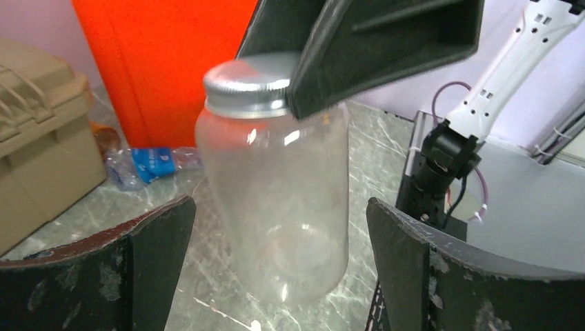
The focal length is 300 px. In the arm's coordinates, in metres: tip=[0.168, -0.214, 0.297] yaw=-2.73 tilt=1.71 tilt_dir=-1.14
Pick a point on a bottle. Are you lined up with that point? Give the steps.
Bottle: pixel (136, 165)
Going straight down, the gripper lands at: (279, 202)
Gap right in the picture ≈ -0.217 m
Gap up in the picture ≈ 0.250 m
Picture right, in the arm's axes = (cos(yaw), sin(yaw)) = (cos(-2.73), sin(-2.73)) = (-0.916, -0.400)
Picture up, in the arm's axes = (-sin(yaw), cos(yaw)) = (0.400, -0.916)
Move = gap right × picture right + gap up × picture up = -0.217 × (-0.916, -0.400) + 0.250 × (0.400, -0.916) = (0.299, -0.142) m
New position = tip + move = (0.168, -0.214) + (0.299, -0.142) = (0.467, -0.356) m
Length of the move = √(0.299² + (-0.142)²) = 0.331 m
Lined up (within 0.02 m)? 0.331 ≥ 0.02, so no
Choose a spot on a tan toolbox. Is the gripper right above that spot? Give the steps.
Tan toolbox: pixel (52, 167)
Going straight down, the gripper lands at: (279, 202)
Gap right in the picture ≈ -0.291 m
Gap up in the picture ≈ 0.184 m
Picture right, in the arm's axes = (cos(yaw), sin(yaw)) = (cos(-2.73), sin(-2.73)) = (-0.916, -0.400)
Picture up, in the arm's axes = (-sin(yaw), cos(yaw)) = (0.400, -0.916)
Move = gap right × picture right + gap up × picture up = -0.291 × (-0.916, -0.400) + 0.184 × (0.400, -0.916) = (0.340, -0.052) m
New position = tip + move = (0.168, -0.214) + (0.340, -0.052) = (0.508, -0.266) m
Length of the move = √(0.340² + (-0.052)²) = 0.344 m
Lined up (within 0.02 m)? 0.344 ≥ 0.02, so no
